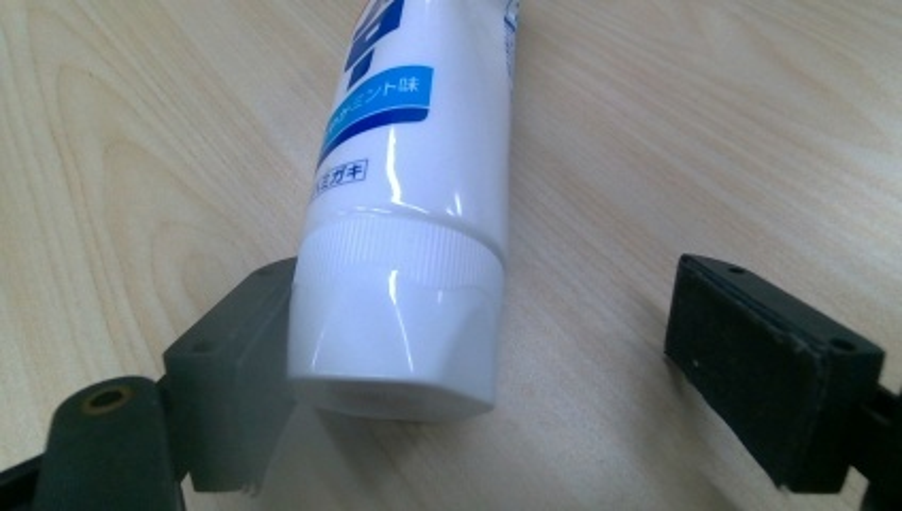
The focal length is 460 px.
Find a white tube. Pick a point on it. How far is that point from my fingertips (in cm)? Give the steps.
Where the fingertips would meet: pixel (486, 282), depth ≈ 11.2 cm
White tube: pixel (398, 275), depth ≈ 7.0 cm
Forward = object depth - fingertip depth = 7.0 - 11.2 = -4.2 cm
Right of the fingertips ≈ -1.7 cm
Down from the fingertips ≈ -0.3 cm
Total distance = sqrt(forward^2 + right^2 + down^2) = sqrt((-4.2)^2 + (-1.7)^2 + (-0.3)^2) = 4.5 cm
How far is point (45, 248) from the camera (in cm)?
11.7
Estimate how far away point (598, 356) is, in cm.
10.4
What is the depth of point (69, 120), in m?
0.14
